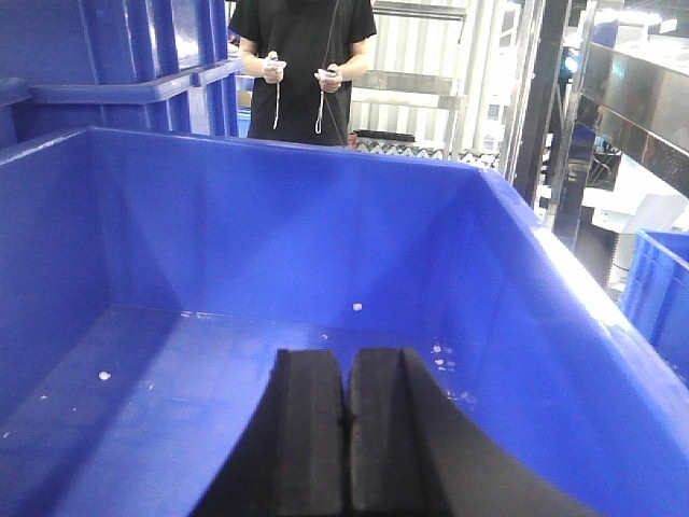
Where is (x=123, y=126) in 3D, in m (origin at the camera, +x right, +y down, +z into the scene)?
(-0.193, -0.101, 0.474)

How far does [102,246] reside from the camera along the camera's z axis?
18.57 inches

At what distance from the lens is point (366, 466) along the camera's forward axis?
77mm

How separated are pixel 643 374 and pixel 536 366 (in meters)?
0.089

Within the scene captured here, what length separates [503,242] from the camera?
1.120 ft

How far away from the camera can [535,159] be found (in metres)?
0.760

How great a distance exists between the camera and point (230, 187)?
1.492ft

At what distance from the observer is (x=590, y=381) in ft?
0.704

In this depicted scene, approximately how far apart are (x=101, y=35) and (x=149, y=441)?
33.1 cm

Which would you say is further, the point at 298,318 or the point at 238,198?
the point at 298,318

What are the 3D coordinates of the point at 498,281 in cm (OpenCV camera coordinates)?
(10.0, 2.6, 34.1)

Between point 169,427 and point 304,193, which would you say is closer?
point 169,427

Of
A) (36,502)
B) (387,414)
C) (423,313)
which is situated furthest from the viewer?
(423,313)

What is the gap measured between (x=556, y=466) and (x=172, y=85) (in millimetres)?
444

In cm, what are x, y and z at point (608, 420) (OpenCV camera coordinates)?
(9.8, 6.6, 19.8)

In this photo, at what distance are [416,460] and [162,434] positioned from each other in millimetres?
325

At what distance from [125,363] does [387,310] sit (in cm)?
22.3

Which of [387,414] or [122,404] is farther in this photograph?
[122,404]

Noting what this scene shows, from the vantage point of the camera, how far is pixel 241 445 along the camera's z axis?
0.267 feet

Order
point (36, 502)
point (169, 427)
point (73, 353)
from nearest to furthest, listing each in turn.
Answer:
point (36, 502), point (169, 427), point (73, 353)

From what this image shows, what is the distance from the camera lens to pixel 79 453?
0.340 m

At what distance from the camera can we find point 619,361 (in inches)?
7.65

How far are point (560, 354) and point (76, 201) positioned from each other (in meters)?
0.371
